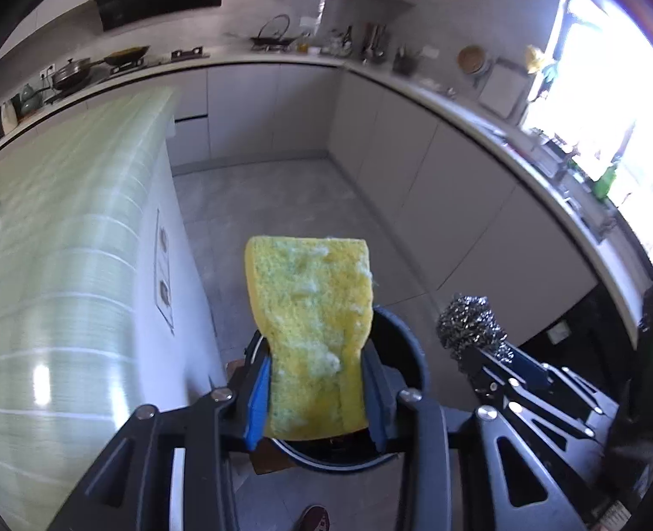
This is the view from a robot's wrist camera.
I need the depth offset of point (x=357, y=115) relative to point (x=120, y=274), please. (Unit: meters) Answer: 1.270 m
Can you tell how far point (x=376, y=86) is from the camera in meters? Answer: 1.143 m
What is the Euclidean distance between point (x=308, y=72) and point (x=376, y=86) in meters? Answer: 0.456 m
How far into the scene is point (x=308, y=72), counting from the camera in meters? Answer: 1.276 m
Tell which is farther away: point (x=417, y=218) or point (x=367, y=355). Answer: Point (x=417, y=218)
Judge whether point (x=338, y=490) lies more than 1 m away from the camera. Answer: No
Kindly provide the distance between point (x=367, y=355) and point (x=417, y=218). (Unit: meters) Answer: 1.197 m
